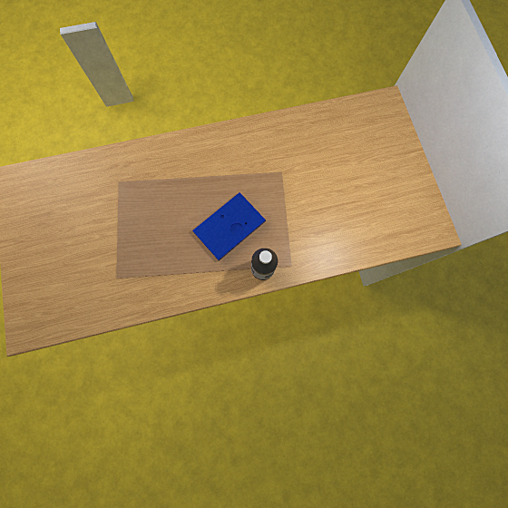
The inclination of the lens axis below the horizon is 77°.
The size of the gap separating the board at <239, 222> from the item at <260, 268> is 0.067 metres.
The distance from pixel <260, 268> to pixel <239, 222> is 0.197 metres.
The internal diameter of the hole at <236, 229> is 0.039 metres.
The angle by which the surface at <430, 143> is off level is 90°.
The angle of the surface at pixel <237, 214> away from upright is 90°.
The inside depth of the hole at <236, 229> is 0.007 metres.
